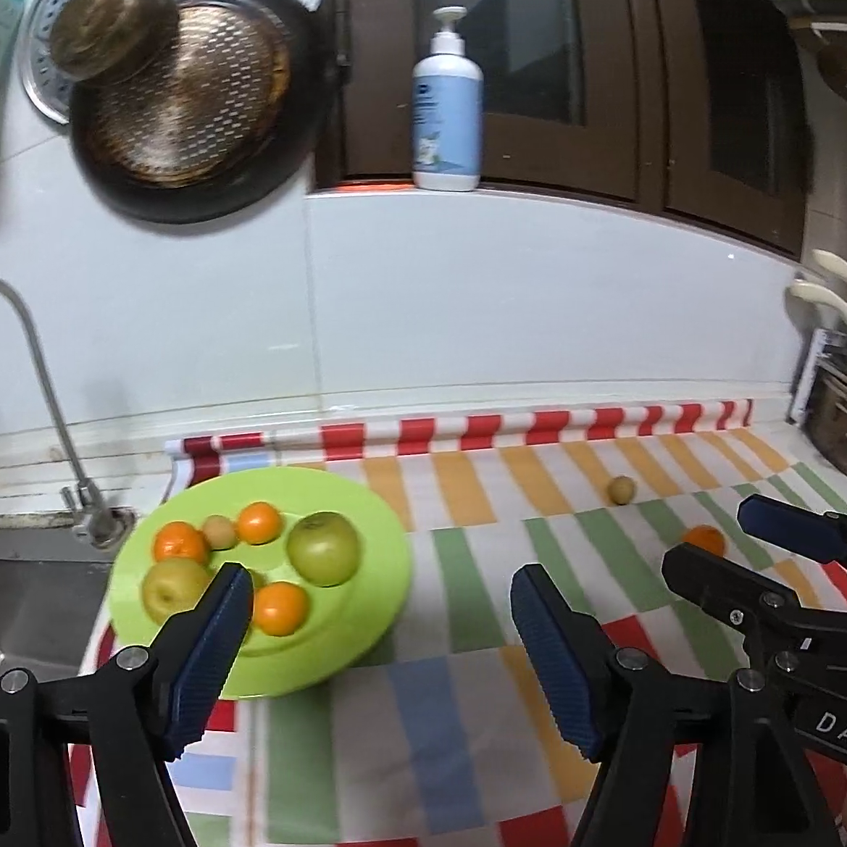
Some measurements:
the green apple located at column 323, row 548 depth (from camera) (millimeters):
279
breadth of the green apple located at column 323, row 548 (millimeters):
49
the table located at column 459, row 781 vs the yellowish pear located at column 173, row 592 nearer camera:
table
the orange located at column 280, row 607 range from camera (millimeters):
253
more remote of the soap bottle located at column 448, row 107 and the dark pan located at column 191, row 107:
soap bottle
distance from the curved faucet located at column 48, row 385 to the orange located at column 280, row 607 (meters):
0.255
